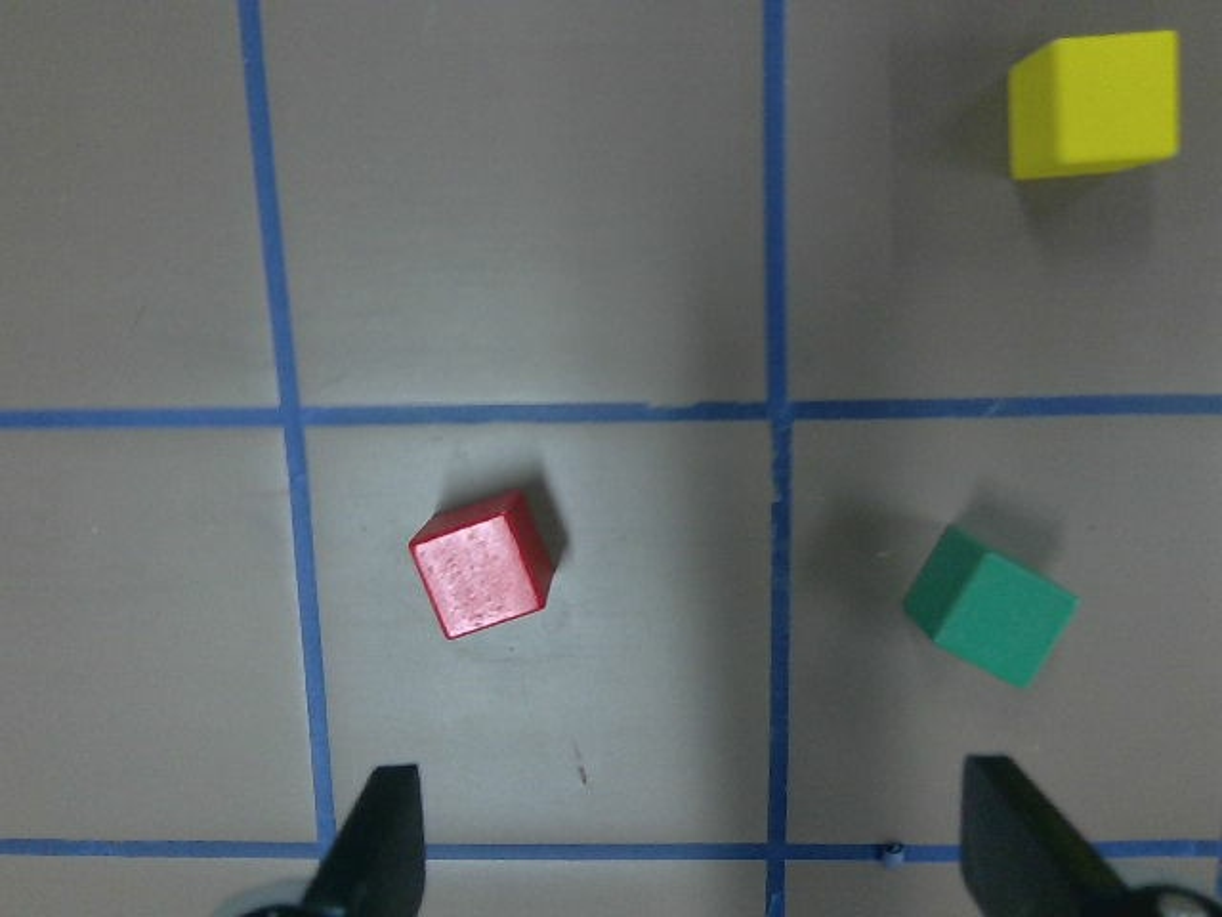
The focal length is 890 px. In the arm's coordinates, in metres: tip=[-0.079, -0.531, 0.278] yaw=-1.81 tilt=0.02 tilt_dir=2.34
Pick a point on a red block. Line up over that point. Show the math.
Red block: pixel (482, 558)
Where the gripper would land: (652, 501)
Gap right in the picture: about -0.077 m
Gap up in the picture: about -0.016 m
Picture right, in the arm's axes = (cos(yaw), sin(yaw)) = (cos(-1.81), sin(-1.81)) = (-0.237, -0.972)
Picture up, in the arm's axes = (-sin(yaw), cos(yaw)) = (0.972, -0.237)
Move = gap right * picture right + gap up * picture up = -0.077 * (-0.237, -0.972) + (-0.016) * (0.972, -0.237) = (0.003, 0.079) m
Target = tip + move = (-0.079, -0.531) + (0.003, 0.079) = (-0.076, -0.452) m
Distance to move = sqrt(0.003^2 + 0.079^2) = 0.079 m
Lined up before moving (within 0.02 m)? 0.079 >= 0.02, so no
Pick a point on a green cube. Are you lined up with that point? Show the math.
Green cube: pixel (986, 610)
Where the gripper would land: (652, 501)
Gap right in the picture: about 0.147 m
Gap up in the picture: about -0.043 m
Picture right, in the arm's axes = (cos(yaw), sin(yaw)) = (cos(-1.81), sin(-1.81)) = (-0.237, -0.972)
Picture up, in the arm's axes = (-sin(yaw), cos(yaw)) = (0.972, -0.237)
Move = gap right * picture right + gap up * picture up = 0.147 * (-0.237, -0.972) + (-0.043) * (0.972, -0.237) = (-0.077, -0.133) m
Target = tip + move = (-0.079, -0.531) + (-0.077, -0.133) = (-0.156, -0.664) m
Distance to move = sqrt((-0.077)^2 + (-0.133)^2) = 0.154 m
Lined up (within 0.02 m)? 0.154 >= 0.02, so no
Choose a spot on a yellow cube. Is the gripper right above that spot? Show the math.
Yellow cube: pixel (1093, 96)
Where the gripper would land: (652, 501)
Gap right in the picture: about 0.182 m
Gap up in the picture: about 0.175 m
Picture right, in the arm's axes = (cos(yaw), sin(yaw)) = (cos(-1.81), sin(-1.81)) = (-0.237, -0.972)
Picture up, in the arm's axes = (-sin(yaw), cos(yaw)) = (0.972, -0.237)
Move = gap right * picture right + gap up * picture up = 0.182 * (-0.237, -0.972) + 0.175 * (0.972, -0.237) = (0.127, -0.218) m
Target = tip + move = (-0.079, -0.531) + (0.127, -0.218) = (0.048, -0.749) m
Distance to move = sqrt(0.127^2 + (-0.218)^2) = 0.252 m
Lined up (within 0.02 m)? 0.252 >= 0.02, so no
